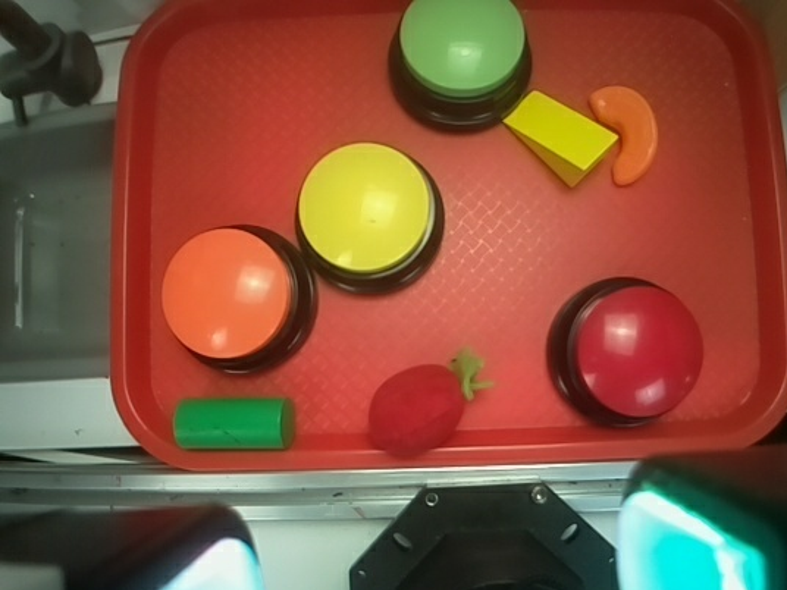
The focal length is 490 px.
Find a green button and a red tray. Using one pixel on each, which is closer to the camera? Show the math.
Green button: at (461, 44), depth ≈ 26.1 cm
Red tray: at (243, 88), depth ≈ 29.5 cm
Depths: 26.1 < 29.5
Closer to the camera: green button
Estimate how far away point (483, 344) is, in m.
0.290
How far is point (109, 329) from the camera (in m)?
0.276
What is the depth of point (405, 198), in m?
0.259
